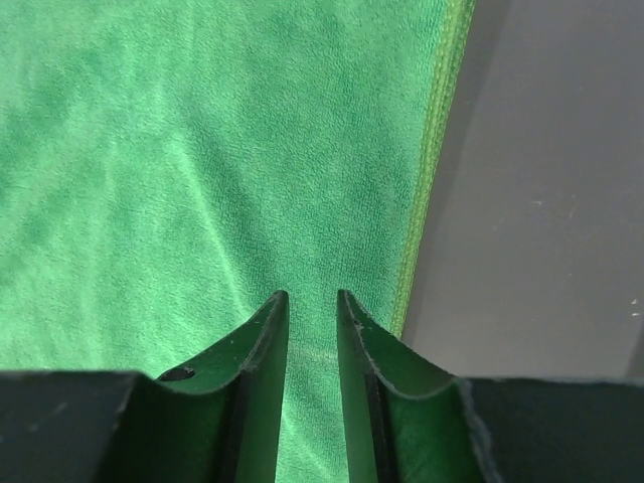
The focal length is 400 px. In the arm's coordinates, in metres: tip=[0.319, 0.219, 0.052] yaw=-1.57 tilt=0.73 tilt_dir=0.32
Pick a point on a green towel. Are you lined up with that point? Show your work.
Green towel: pixel (208, 155)
Spot straight below the gripper: (333, 275)
Error right in the picture ~ -0.058 m
Error up in the picture ~ 0.054 m
Picture right, in the arm's axes = (cos(yaw), sin(yaw)) = (cos(-1.57), sin(-1.57)) = (0.001, -1.000)
Picture up, in the arm's axes = (-sin(yaw), cos(yaw)) = (1.000, 0.001)
Move = error right * picture right + error up * picture up = -0.058 * (0.001, -1.000) + 0.054 * (1.000, 0.001) = (0.054, 0.058) m
Goal = tip + move = (0.319, 0.219) + (0.054, 0.058) = (0.373, 0.277) m
Distance to move = sqrt(0.054**2 + 0.058**2) = 0.079 m
Lined up (within 0.02 m)? 0.079 >= 0.02, so no
